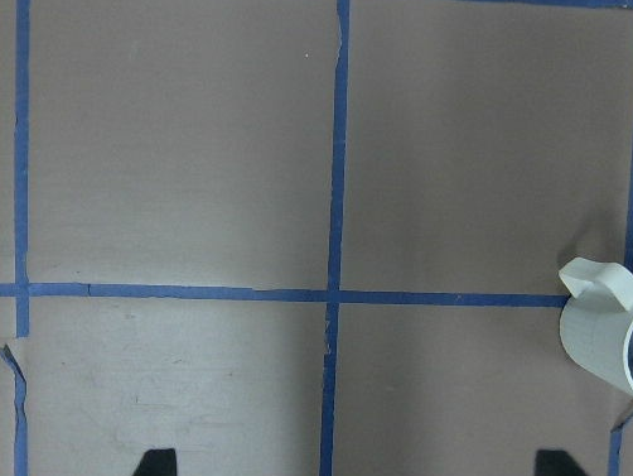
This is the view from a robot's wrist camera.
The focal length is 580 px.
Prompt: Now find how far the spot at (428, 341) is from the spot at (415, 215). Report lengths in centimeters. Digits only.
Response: 10

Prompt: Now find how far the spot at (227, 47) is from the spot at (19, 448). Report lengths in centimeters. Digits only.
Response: 35

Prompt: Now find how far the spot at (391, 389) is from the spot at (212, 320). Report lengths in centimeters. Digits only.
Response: 15

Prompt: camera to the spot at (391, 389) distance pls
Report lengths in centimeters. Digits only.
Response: 47

